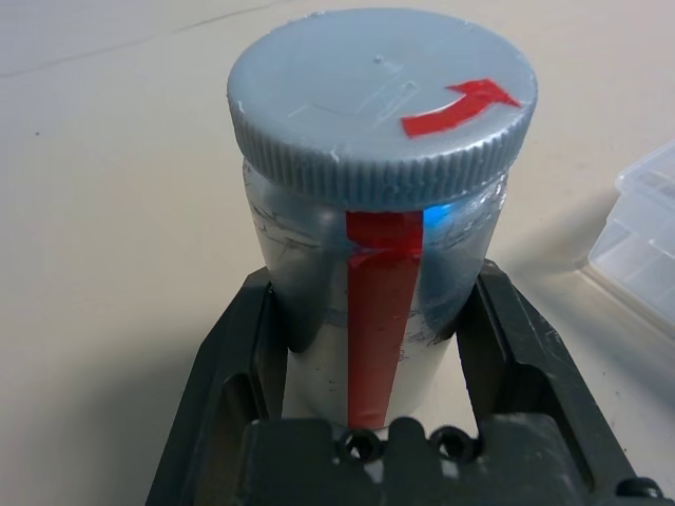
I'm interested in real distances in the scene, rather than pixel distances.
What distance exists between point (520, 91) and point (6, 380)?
183mm

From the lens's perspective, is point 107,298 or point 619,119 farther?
point 619,119

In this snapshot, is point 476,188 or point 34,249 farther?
point 34,249

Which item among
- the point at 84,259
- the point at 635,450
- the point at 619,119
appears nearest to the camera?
the point at 635,450

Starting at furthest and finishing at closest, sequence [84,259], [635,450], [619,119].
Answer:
[619,119]
[84,259]
[635,450]

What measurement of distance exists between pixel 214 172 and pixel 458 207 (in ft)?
0.60

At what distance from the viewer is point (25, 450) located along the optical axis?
0.432 feet

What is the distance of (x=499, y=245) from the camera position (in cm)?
19.4

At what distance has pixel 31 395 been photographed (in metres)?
0.14

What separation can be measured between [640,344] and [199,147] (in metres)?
0.23

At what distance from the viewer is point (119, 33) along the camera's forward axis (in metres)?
0.34

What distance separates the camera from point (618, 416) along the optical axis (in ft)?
0.46

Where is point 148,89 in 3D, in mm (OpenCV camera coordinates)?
(-131, -115, 283)

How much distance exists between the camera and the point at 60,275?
0.18 m

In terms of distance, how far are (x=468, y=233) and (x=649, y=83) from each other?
325 mm

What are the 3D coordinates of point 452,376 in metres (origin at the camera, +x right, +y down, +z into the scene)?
(0.042, 0.044, 0.152)

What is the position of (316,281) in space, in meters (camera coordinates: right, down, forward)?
(-0.004, 0.005, 0.080)

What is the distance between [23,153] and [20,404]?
0.522 ft

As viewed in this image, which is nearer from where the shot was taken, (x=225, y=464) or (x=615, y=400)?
(x=225, y=464)

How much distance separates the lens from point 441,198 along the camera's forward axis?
6.4 centimetres

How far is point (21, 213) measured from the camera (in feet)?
0.66

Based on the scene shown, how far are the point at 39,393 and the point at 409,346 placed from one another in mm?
133

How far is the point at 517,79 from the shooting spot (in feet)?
0.22
